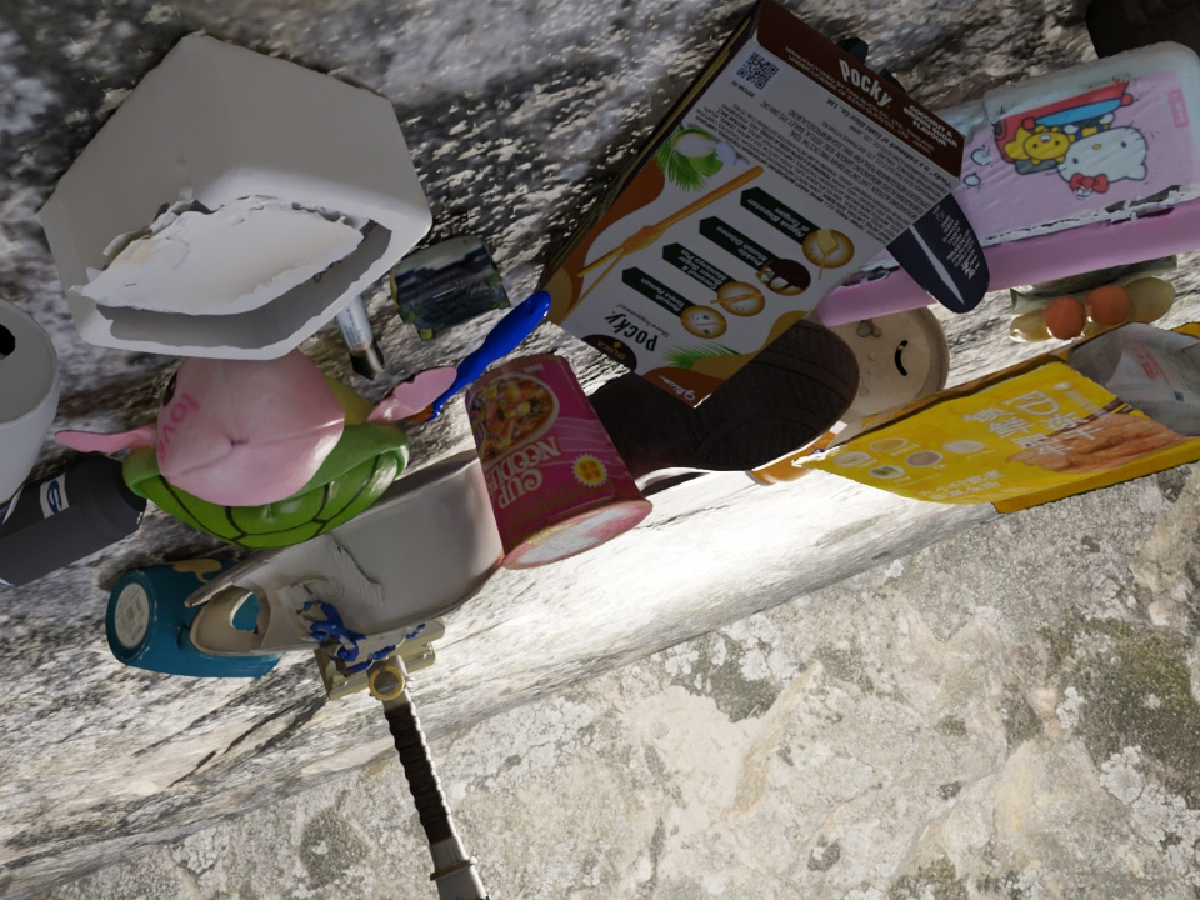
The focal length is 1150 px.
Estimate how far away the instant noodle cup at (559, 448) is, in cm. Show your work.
Edge pixels: (492, 370), (584, 552)
Real span ≈ 12.4 cm
Span in the image = √((584 − 492)² + (552 − 370)²) = 204 px
Distance = focal length × real span / span in the image = 1150 × 12.4 / 204 = 69.9 cm
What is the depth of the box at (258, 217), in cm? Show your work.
Edge pixels: (40, 209), (430, 209)
Real span ≈ 13.4 cm
Span in the image = 430 − 40 = 390 px
Distance = focal length × real span / span in the image = 1150 × 13.4 / 390 = 39.5 cm
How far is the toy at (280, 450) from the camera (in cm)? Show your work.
Edge pixels: (55, 440), (408, 440)
Real span ≈ 17.2 cm
Span in the image = 408 − 55 = 353 px
Distance = focal length × real span / span in the image = 1150 × 17.2 / 353 = 56.0 cm
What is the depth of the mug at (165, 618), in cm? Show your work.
Edge pixels: (113, 655), (280, 655)
Real span ≈ 11.3 cm
Span in the image = 280 − 113 = 167 px
Distance = focal length × real span / span in the image = 1150 × 11.3 / 167 = 77.8 cm
